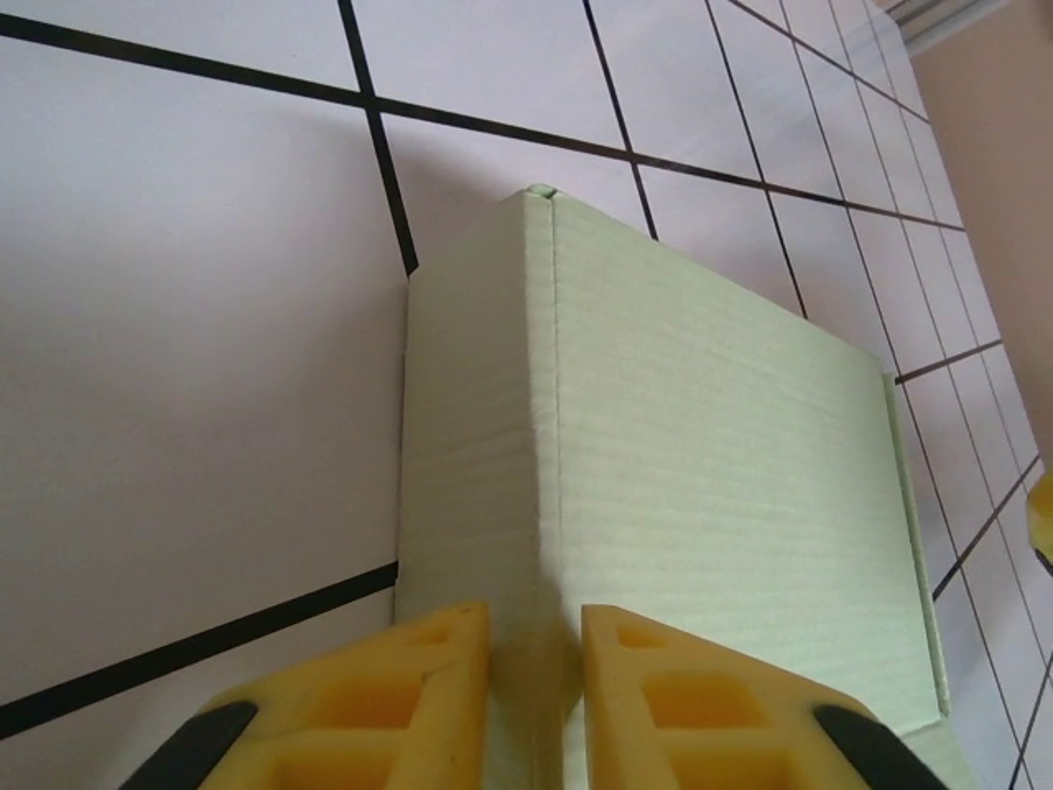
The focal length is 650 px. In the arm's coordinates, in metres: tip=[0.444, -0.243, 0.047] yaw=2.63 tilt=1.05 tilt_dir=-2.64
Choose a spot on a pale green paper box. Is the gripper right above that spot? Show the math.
Pale green paper box: pixel (634, 436)
Where the gripper would land: (533, 635)
Error right in the image ≈ 0.017 m
Error up in the image ≈ 0.033 m
Image right, in the arm's axes = (cos(yaw), sin(yaw)) = (cos(2.63), sin(2.63)) = (-0.872, 0.490)
Image up, in the arm's axes = (-sin(yaw), cos(yaw)) = (-0.490, -0.872)
Move = error right × image right + error up × image up = 0.017 × (-0.872, 0.490) + 0.033 × (-0.490, -0.872) = (-0.031, -0.020) m
Goal = tip + move = (0.444, -0.243) + (-0.031, -0.020) = (0.413, -0.263) m
Length of the move = √((-0.031)² + (-0.020)²) = 0.037 m
Lined up (within 0.02 m)? 0.037 ≥ 0.02, so no
